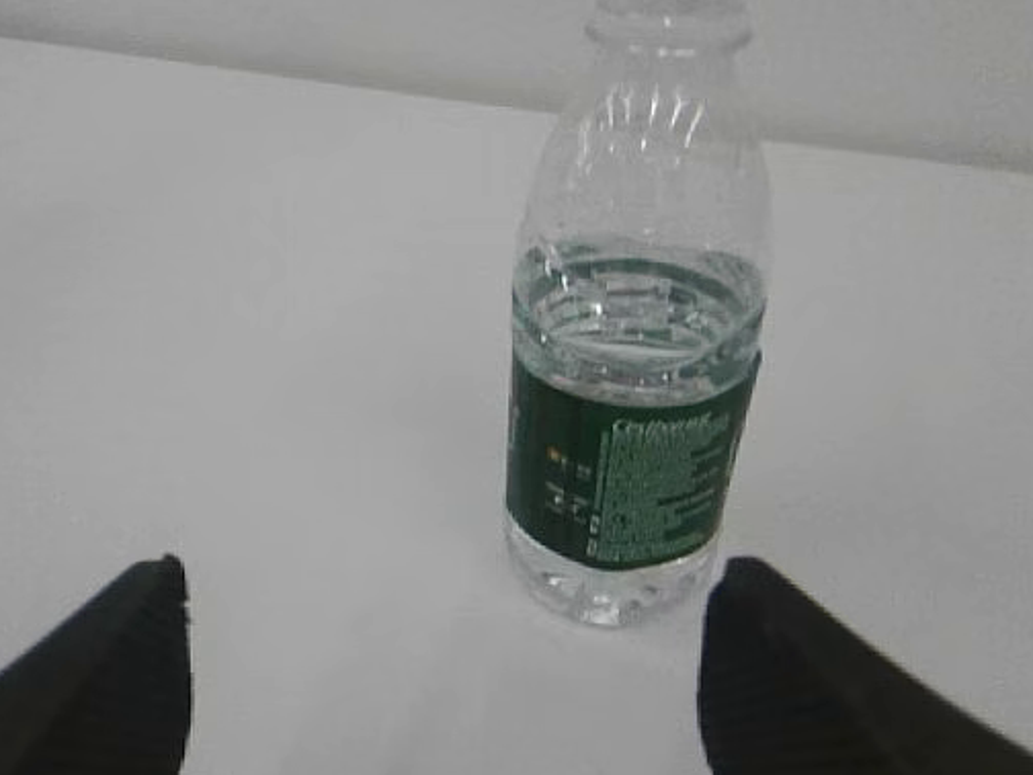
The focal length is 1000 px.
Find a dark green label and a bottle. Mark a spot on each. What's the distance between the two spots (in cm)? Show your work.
Dark green label: at (617, 486), depth ≈ 24.4 cm
Bottle: at (640, 261), depth ≈ 22.6 cm
Difference in the image plane ≈ 5.2 cm
Depth difference = 24.4 - 22.6 = 1.8 cm
Distance = √(difference in the image plane² + depth difference²) = √(5.2² + 1.8²) = 5.5 cm
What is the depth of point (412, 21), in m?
0.585
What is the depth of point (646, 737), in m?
0.252
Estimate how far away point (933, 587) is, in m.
0.290
